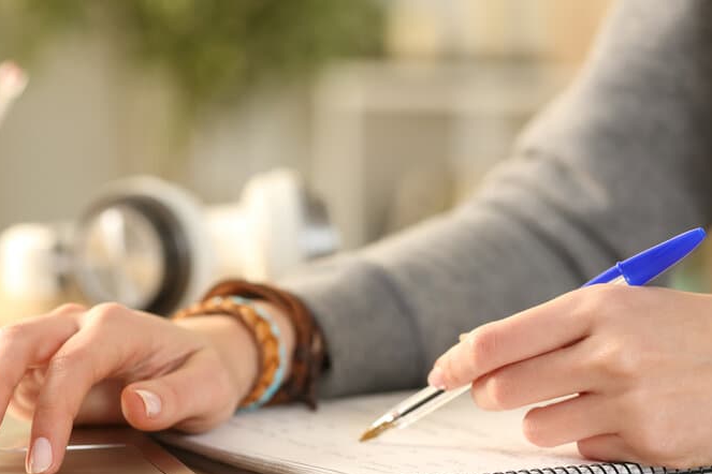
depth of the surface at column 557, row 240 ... 88.3 centimetres.
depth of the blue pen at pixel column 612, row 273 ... 68.0 centimetres.
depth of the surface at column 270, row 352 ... 76.1 centimetres.
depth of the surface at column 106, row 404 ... 73.0 centimetres.
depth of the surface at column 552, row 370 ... 65.6 centimetres.
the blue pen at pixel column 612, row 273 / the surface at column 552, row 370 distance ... 4.7 centimetres.
